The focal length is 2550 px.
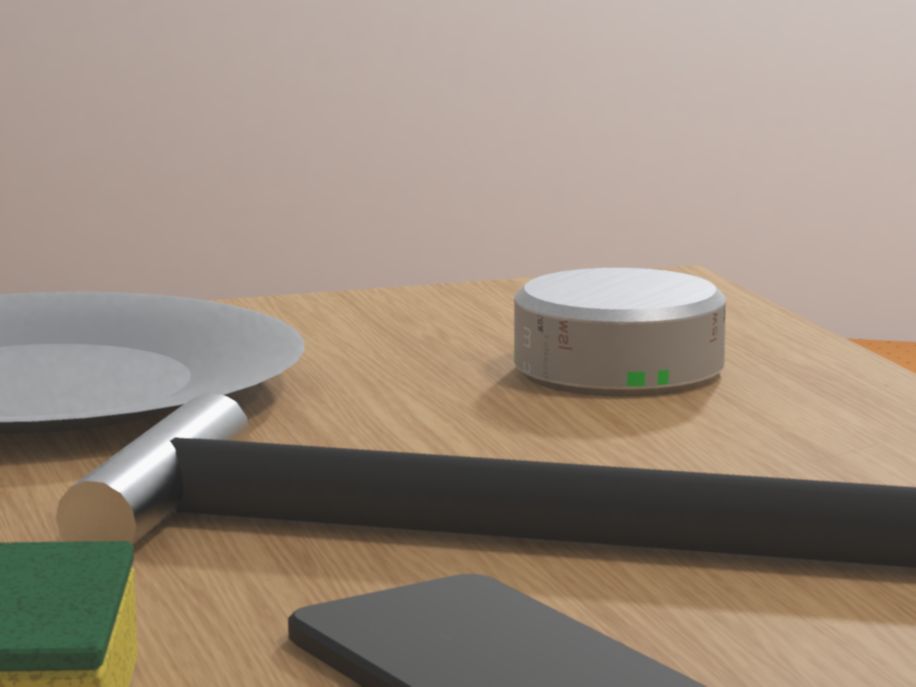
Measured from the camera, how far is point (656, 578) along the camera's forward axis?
2.582 feet

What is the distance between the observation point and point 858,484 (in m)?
0.80

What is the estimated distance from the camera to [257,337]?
1.04 metres

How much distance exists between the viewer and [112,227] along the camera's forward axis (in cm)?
426.9

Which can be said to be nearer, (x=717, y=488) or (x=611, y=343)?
(x=717, y=488)

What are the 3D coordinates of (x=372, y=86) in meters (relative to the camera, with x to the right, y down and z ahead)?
(-0.137, -0.413, 4.109)

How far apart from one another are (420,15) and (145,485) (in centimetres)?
330.1

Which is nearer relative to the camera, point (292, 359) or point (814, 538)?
point (814, 538)

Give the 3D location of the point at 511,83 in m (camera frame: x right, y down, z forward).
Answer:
(0.084, -0.413, 4.056)

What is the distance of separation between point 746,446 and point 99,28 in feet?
11.09

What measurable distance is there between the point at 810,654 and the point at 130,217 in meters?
3.61

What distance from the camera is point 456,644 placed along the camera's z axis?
0.71 meters

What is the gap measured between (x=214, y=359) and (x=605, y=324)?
0.16 metres

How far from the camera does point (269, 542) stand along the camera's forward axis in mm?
823

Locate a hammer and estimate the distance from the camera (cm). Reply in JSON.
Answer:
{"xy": [477, 496], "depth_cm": 81.4}

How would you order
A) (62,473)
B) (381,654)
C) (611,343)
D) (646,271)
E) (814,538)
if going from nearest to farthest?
1. (381,654)
2. (814,538)
3. (62,473)
4. (611,343)
5. (646,271)

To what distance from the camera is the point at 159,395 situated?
0.99 m

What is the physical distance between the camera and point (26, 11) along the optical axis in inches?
165.93
